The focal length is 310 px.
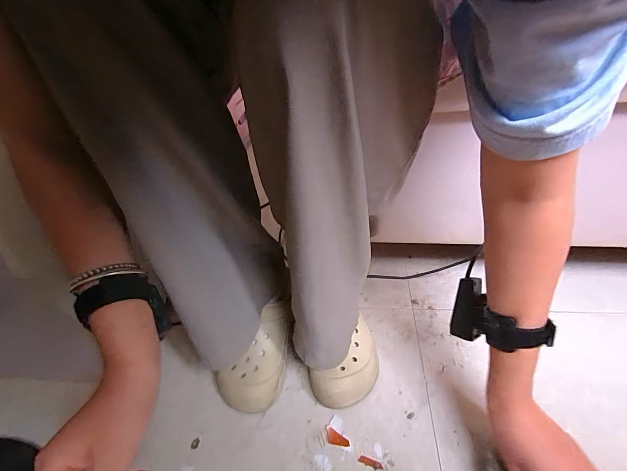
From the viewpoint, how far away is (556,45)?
150 millimetres

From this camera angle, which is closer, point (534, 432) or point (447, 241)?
point (534, 432)

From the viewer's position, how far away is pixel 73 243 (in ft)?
0.875

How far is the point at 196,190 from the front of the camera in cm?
31.1

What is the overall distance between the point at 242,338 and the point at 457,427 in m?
0.295

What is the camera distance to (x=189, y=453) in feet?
1.319

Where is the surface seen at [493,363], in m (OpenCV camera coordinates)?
(0.190, 0.135, 0.325)

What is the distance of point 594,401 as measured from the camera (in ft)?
1.325

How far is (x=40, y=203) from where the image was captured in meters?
0.259

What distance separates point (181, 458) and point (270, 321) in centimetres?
20.1

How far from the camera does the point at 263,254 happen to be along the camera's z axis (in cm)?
43.1

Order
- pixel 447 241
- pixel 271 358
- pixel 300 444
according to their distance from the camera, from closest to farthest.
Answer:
pixel 300 444 < pixel 271 358 < pixel 447 241

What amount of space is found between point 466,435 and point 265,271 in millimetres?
332

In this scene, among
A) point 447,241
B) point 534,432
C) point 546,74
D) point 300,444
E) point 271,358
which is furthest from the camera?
point 447,241

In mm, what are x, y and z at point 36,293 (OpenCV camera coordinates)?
(-622, 130, 691)

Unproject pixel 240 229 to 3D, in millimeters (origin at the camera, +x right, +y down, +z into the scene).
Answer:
(-91, -8, 382)

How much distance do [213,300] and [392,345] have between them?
293mm

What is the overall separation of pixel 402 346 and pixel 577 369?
0.239 metres

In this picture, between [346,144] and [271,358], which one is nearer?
[346,144]

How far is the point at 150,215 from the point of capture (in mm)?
284

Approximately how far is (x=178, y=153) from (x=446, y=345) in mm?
459

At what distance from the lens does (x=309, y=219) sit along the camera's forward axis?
24.3 centimetres

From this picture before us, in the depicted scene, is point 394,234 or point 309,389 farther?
point 394,234
